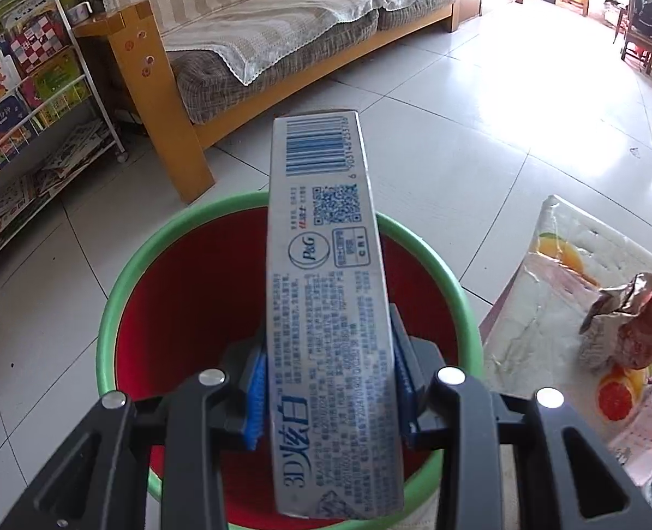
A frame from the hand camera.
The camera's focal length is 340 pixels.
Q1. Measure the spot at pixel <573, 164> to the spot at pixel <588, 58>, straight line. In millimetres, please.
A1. approx. 1537 mm

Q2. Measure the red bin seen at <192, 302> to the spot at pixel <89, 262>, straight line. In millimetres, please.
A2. approx. 841 mm

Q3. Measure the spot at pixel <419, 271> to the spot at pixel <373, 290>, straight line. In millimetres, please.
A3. approx. 125 mm

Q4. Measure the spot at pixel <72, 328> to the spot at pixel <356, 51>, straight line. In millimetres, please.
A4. approx. 1351 mm

